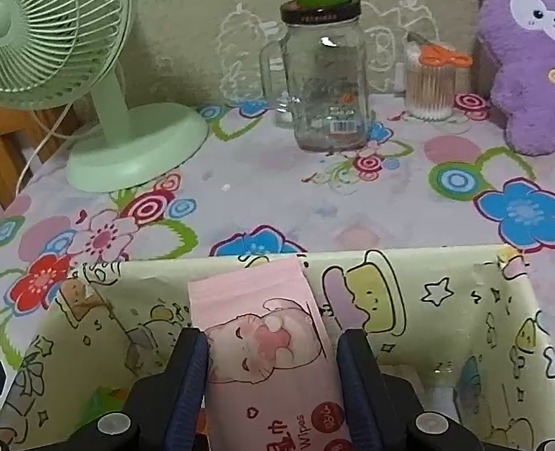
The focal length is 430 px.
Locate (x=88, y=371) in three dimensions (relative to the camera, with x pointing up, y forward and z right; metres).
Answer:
(-0.066, 0.176, -0.086)

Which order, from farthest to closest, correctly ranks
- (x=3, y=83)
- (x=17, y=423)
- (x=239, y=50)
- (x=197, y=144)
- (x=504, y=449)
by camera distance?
(x=239, y=50), (x=197, y=144), (x=3, y=83), (x=17, y=423), (x=504, y=449)

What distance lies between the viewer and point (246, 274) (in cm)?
14.6

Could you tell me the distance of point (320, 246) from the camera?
316mm

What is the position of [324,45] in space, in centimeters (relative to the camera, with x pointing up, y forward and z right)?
(15.2, 34.2, 4.0)

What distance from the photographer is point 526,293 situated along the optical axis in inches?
5.41

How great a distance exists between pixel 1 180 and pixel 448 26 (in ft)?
2.376

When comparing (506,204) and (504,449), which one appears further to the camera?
(506,204)

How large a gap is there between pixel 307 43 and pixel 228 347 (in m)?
0.295

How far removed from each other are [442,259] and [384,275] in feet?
0.078

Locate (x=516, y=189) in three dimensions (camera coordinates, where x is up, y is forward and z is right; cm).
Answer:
(3.2, 33.1, 20.4)

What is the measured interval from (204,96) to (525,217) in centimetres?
41.4

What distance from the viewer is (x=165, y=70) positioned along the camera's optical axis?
527mm

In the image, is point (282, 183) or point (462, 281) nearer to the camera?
point (462, 281)

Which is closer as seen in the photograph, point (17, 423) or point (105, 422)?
point (105, 422)

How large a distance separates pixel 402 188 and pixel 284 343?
0.262 meters

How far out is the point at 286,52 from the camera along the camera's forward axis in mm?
363

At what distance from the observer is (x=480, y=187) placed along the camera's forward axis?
13.34 inches

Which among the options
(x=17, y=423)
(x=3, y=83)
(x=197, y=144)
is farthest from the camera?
(x=197, y=144)

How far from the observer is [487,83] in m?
0.444

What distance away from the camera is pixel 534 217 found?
0.989 ft

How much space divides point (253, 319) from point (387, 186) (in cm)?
25.8

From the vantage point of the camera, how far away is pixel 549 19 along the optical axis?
1.072 feet
